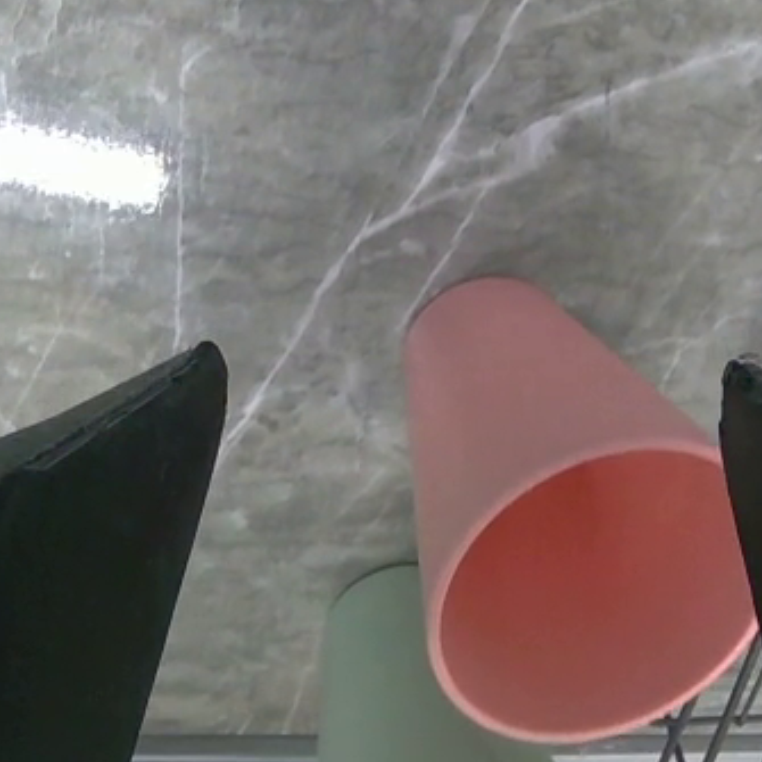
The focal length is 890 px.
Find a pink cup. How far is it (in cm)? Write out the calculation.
Position in the image: (587, 603)
Opposite edges: (560, 310), (601, 736)
Apparent span = √((601 − 560)² + (736 − 310)²) = 428 px
Physical span ≈ 11.8 cm
Depth = focal length × physical span / apparent span = 890 × 11.8 / 428 = 24.5 cm
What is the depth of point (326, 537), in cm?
33.2
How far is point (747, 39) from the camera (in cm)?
30.2
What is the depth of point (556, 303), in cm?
30.9
